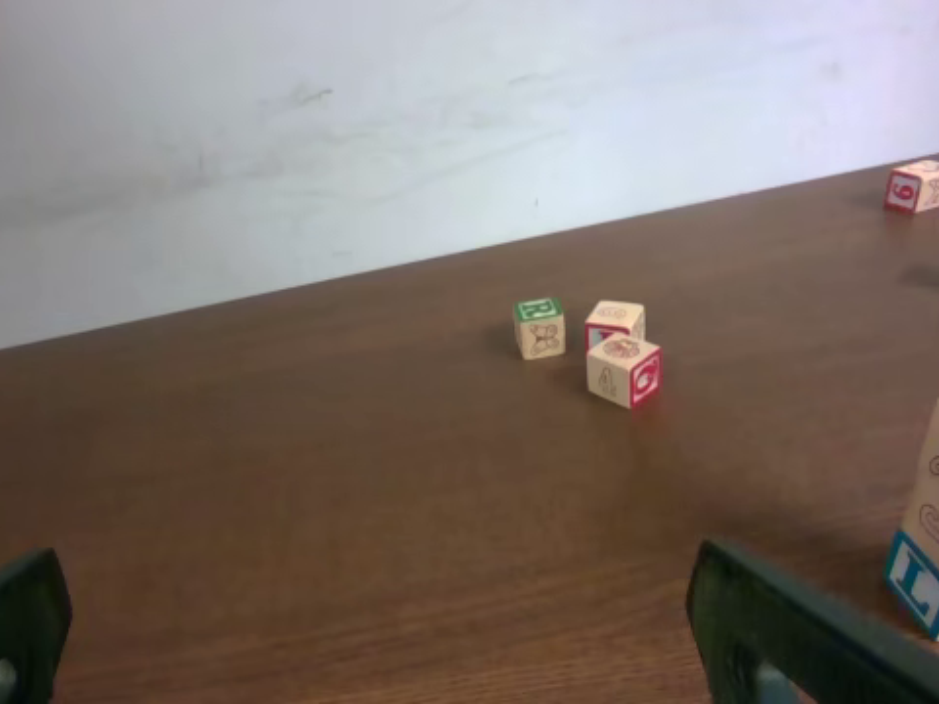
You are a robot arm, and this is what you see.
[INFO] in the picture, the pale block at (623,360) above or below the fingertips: Above
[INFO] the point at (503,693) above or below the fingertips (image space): Below
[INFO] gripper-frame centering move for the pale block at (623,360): Right: 0.138 meters, down: 0.092 meters
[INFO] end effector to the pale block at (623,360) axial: 0.255 meters
